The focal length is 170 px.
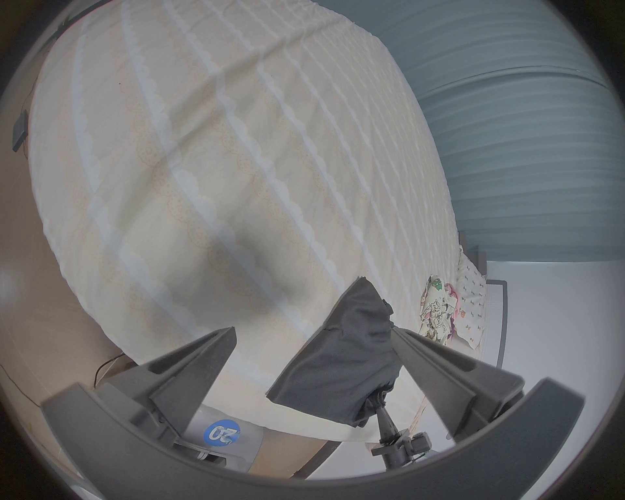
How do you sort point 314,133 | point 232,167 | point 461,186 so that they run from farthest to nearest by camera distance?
point 461,186
point 314,133
point 232,167

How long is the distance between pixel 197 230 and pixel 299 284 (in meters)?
0.12

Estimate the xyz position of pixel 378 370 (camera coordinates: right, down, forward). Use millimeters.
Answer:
(131, 236, 275)

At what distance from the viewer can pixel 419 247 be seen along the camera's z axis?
17.62 inches

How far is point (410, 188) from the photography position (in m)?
0.42

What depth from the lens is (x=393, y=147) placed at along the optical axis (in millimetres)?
366

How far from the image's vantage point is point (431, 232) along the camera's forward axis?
21.43 inches

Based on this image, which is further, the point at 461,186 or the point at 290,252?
the point at 461,186

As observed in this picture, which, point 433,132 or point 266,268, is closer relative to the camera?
point 266,268

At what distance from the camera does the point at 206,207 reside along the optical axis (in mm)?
131

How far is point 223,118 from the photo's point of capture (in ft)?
0.43

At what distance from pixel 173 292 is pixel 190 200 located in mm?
79

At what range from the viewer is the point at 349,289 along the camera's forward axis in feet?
0.81

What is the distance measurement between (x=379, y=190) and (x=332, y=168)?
129 millimetres

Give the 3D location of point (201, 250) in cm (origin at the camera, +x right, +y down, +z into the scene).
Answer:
(-9.4, 0.0, 12.9)

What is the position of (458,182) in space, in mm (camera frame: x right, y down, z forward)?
(1245, -577, 1089)

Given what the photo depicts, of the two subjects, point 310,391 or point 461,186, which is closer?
point 310,391

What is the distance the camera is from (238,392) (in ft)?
0.46

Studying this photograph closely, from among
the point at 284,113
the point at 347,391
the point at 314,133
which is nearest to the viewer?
the point at 284,113

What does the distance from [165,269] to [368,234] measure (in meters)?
0.28

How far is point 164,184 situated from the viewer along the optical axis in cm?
10.6

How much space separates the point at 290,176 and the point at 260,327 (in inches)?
6.66

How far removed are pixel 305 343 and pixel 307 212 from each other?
6.43 inches
